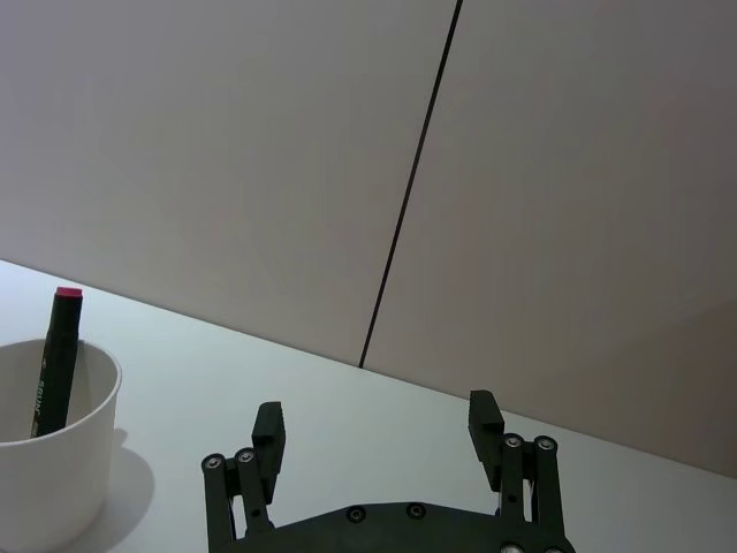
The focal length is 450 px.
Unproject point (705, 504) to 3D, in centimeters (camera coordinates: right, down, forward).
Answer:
(39.0, 26.6, 52.4)

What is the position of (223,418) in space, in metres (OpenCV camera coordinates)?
(-0.148, 0.144, 0.456)

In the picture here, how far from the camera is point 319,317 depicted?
573 mm

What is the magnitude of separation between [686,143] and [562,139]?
0.370ft

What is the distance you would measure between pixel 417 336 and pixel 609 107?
0.319 m

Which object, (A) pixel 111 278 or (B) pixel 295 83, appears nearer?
(B) pixel 295 83

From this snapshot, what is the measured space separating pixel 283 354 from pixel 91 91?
0.374 meters

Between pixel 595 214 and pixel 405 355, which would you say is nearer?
pixel 595 214

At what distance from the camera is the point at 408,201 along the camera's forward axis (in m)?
0.496

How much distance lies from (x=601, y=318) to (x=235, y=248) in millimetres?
436

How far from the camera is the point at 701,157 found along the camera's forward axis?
1.399 ft

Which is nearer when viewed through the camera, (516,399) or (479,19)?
(479,19)

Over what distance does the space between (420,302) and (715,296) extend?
0.314 metres

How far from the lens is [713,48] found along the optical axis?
1.289ft

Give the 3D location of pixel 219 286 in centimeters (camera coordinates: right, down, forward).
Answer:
(-19.4, 1.3, 57.9)

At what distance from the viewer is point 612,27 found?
0.398 metres

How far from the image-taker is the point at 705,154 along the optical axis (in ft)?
1.396

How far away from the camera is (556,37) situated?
0.408 metres

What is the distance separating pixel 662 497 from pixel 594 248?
304 millimetres

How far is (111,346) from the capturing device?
20.58 inches

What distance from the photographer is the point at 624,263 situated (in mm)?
480
